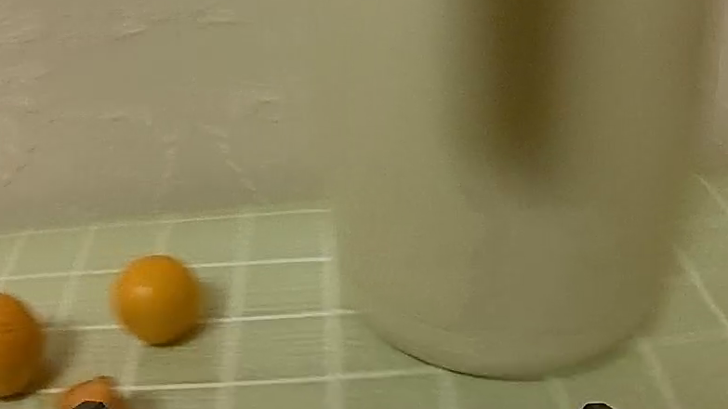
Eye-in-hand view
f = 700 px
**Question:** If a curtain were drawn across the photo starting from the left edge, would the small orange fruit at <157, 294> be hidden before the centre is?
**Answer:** Yes

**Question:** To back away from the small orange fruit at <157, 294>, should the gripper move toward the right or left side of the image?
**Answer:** Right

